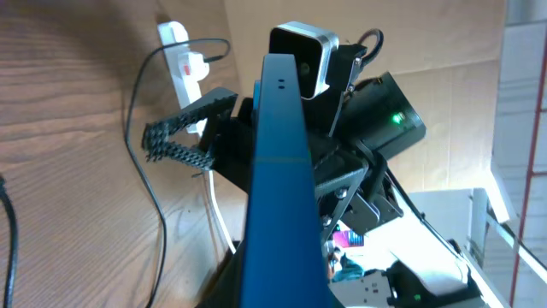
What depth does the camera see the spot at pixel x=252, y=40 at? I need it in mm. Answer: approx. 899 mm
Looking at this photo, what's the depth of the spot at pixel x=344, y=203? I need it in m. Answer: approx. 0.183 m
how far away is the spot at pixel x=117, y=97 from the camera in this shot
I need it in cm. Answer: approx. 38.1 cm
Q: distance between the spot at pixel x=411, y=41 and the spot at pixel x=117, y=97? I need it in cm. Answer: approx. 79.4 cm
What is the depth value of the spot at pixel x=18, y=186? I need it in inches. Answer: approx. 9.7 in
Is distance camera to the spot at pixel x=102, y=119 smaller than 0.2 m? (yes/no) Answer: no
